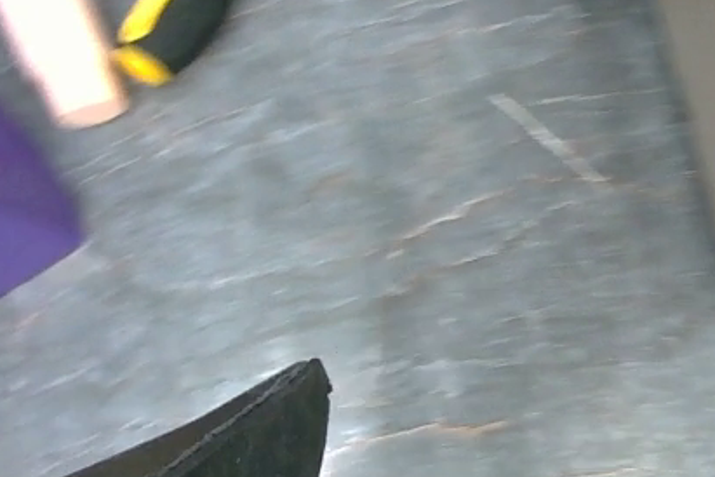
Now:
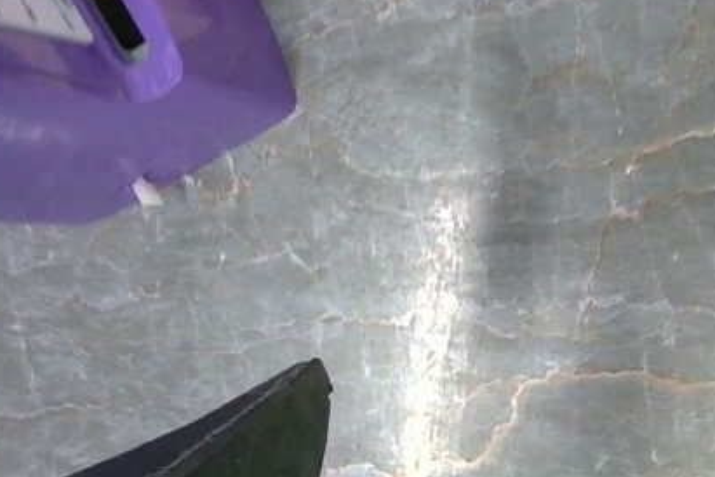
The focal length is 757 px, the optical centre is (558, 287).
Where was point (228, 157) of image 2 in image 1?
[18, 292]
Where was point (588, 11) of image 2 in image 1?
[342, 132]
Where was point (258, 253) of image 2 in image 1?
[54, 376]
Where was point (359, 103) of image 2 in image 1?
[145, 228]
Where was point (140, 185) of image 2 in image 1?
out of view
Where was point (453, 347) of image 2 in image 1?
hidden
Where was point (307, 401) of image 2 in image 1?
on the gripper
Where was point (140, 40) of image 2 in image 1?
out of view
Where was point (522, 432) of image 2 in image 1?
out of view
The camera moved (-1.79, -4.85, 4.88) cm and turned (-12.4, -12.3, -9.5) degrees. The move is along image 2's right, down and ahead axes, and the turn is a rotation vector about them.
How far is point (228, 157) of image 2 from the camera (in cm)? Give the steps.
Match in image 1: (18, 292)
Lens distortion: too large to triangulate
Depth by eye ≈ 28.0 cm
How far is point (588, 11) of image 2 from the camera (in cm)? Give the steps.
Match in image 1: (342, 132)
Lens distortion: small
With the camera's turn undone = (342, 132) rotated by (12.4, 12.3, 9.5) degrees = (544, -63)
Parallax in y = -63 - 11 = -74 px
Pixels from centre = -63 - 287 = -350 px
Depth = (focal length · move down - pixels from centre · move ahead) / parallax = (757 · (-4.85) - (-350) · 4.88) / (-74) = (-3671.45 - (-1708)) / (-74) = -1963.45 / (-74) = 26.5 cm
